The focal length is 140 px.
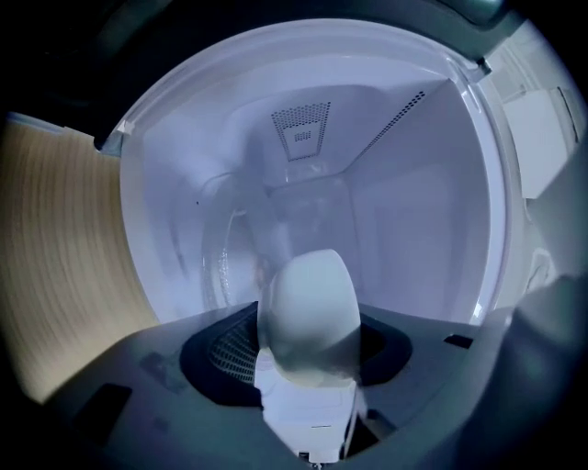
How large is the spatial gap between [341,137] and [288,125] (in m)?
0.071

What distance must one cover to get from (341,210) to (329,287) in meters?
0.234

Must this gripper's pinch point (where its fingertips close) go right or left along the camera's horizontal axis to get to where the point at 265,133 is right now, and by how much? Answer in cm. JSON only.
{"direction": "left", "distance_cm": 3.8}

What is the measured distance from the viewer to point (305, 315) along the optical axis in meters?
0.067

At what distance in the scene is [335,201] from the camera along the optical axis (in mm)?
277

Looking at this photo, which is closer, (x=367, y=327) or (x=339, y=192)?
(x=367, y=327)

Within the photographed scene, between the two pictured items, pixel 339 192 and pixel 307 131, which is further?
pixel 339 192

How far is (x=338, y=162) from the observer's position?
0.219 meters

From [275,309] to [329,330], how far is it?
0.104 ft

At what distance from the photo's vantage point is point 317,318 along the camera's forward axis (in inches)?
2.58

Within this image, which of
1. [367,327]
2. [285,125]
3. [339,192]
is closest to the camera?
[367,327]

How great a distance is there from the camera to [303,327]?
0.215ft

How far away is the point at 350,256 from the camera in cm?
28.9

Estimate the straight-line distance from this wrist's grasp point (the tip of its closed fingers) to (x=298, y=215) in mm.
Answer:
200

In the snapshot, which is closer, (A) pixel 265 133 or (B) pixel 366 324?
(B) pixel 366 324

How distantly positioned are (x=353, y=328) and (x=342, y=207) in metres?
0.249

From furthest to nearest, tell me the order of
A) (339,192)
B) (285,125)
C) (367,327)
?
1. (339,192)
2. (285,125)
3. (367,327)

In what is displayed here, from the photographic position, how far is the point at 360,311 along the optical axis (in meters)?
0.066

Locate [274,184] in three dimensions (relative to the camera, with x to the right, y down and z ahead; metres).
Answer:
(-0.041, -0.093, 0.249)

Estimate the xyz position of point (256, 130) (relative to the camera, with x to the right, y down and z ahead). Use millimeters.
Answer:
(-36, -96, 109)

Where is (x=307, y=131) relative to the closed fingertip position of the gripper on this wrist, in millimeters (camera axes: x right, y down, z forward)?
(4, -166, 22)

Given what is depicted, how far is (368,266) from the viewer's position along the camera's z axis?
0.253 m

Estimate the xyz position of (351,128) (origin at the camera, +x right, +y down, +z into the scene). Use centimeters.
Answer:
(6.2, -11.8, 12.7)

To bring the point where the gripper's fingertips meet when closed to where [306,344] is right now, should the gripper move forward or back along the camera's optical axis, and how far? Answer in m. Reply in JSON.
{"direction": "back", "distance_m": 0.048}

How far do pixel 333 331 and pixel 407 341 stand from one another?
3.6 centimetres

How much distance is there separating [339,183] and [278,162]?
0.453 ft

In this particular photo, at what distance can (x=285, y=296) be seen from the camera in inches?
2.87
